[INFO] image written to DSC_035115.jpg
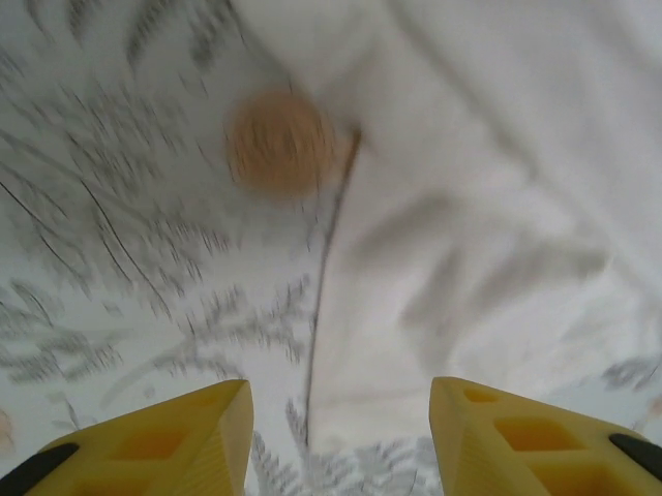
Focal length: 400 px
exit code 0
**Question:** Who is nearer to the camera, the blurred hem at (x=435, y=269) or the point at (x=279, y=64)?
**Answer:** That's the point at (x=279, y=64).

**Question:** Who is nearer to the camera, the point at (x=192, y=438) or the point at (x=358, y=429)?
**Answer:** The point at (x=192, y=438) sits closer.

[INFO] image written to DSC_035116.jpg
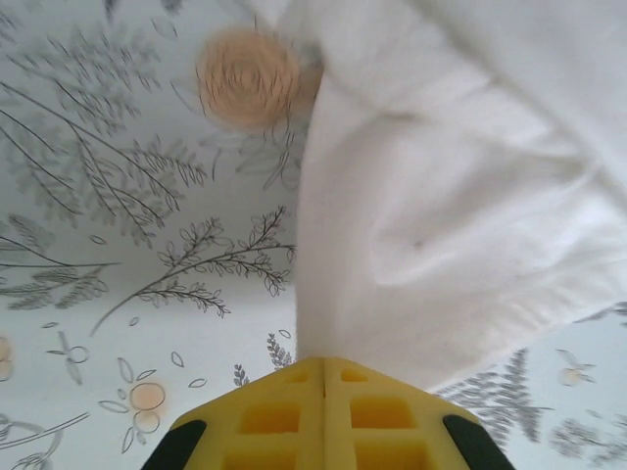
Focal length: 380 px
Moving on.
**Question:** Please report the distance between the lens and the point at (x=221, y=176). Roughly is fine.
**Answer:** Estimated at 148 mm.

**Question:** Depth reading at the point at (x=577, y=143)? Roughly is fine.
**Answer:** It's roughly 140 mm from the lens.

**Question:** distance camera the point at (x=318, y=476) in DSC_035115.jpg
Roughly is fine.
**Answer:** Maybe 167 mm.

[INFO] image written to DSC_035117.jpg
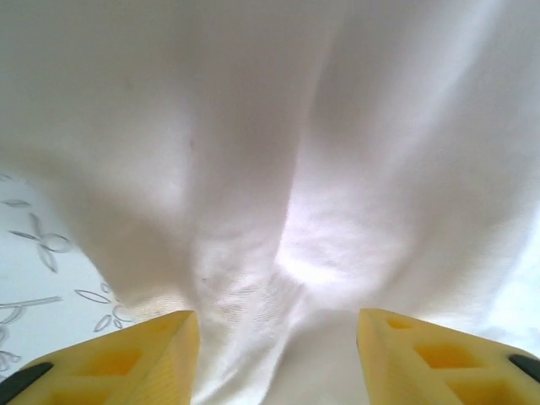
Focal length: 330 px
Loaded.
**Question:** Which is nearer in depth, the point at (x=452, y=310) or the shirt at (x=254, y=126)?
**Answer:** The shirt at (x=254, y=126) is closest.

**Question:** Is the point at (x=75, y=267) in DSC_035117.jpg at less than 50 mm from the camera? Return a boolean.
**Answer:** False

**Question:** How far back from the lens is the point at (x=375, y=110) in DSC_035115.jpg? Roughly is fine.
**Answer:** Looks like 157 mm.

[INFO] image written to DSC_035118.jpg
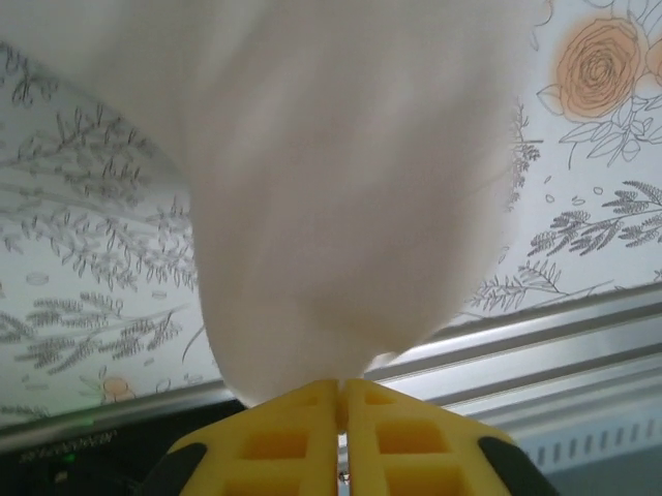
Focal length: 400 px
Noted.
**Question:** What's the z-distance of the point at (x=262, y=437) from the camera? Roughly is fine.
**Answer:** 70 mm, roughly.

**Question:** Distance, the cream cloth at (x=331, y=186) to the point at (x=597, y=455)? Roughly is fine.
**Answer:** It's about 263 mm.

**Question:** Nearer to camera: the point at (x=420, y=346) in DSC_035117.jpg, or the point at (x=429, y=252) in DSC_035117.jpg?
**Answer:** The point at (x=420, y=346) in DSC_035117.jpg is the nearer one.

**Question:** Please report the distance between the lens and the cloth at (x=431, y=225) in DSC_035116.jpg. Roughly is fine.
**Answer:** I'd estimate 145 mm.

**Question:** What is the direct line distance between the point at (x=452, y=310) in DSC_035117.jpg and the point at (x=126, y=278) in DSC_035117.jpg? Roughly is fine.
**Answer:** About 152 mm apart.

